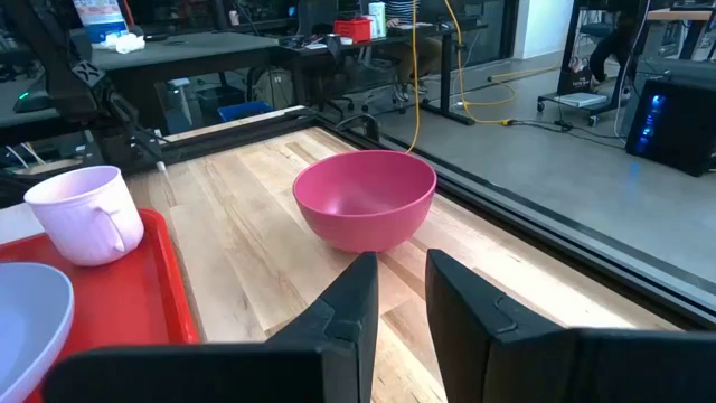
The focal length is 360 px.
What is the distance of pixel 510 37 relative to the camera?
203.81 inches

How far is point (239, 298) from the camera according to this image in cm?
35.0

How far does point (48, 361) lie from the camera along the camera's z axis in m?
0.260

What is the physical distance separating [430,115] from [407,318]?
3554mm

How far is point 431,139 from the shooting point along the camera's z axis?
3.142 metres

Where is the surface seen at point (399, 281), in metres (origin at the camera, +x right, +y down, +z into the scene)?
(0.034, 0.076, 0.354)

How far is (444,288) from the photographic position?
0.264 feet

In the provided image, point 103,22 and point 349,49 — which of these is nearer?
point 103,22

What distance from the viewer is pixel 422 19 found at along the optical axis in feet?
9.800

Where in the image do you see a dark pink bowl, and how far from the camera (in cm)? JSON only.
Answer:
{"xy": [366, 199], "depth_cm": 44.1}

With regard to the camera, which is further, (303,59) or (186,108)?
(186,108)

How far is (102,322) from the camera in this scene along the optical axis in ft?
1.082

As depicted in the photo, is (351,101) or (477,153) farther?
(351,101)

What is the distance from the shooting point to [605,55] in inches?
128.47

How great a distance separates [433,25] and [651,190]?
190.0 cm

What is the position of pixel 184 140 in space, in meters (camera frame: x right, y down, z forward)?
(-0.359, -0.124, 0.714)

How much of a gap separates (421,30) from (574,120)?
162.5 centimetres

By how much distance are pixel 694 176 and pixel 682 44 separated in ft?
3.042
